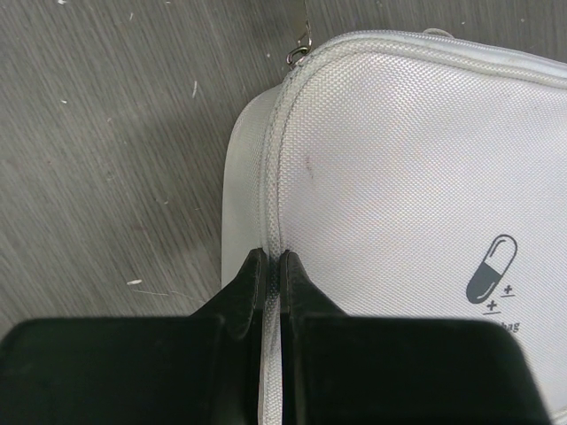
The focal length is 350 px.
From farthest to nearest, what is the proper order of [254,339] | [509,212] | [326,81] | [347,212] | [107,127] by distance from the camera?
[107,127]
[509,212]
[347,212]
[326,81]
[254,339]

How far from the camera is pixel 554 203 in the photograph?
0.176m

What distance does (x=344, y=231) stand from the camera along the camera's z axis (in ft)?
0.492

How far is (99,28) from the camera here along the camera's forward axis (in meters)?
0.185

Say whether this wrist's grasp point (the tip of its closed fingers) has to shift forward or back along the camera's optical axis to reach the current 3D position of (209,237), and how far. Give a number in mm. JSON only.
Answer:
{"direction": "forward", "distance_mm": 77}

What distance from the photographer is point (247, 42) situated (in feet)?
0.686

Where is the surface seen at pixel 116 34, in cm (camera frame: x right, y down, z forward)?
(-8.8, -9.9, 18.8)

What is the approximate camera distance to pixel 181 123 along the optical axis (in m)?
0.207

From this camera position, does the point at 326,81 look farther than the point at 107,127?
No

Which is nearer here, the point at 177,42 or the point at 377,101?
the point at 377,101

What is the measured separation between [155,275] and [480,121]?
0.198 metres

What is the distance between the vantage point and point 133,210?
8.22 inches

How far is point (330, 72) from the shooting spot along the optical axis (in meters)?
0.125

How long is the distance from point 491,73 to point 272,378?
159 millimetres

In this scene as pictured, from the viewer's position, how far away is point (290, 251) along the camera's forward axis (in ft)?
0.462

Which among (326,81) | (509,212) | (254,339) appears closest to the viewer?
(254,339)

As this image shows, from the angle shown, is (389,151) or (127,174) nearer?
(389,151)

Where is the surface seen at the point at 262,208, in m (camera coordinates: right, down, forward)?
(-0.006, -0.003, 0.134)

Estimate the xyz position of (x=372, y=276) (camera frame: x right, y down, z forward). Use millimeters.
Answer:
(43, 28, 160)

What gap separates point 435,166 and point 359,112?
0.153ft

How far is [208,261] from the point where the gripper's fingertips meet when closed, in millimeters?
93

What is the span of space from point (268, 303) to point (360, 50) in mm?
100

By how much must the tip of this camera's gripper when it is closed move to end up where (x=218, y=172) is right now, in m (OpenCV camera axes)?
(-0.036, -0.046, 0.071)

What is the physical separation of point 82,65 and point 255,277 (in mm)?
160

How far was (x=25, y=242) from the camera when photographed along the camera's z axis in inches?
7.65

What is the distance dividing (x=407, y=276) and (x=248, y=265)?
8.4cm

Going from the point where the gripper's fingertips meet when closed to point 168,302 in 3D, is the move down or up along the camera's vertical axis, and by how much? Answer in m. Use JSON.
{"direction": "down", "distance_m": 0.038}
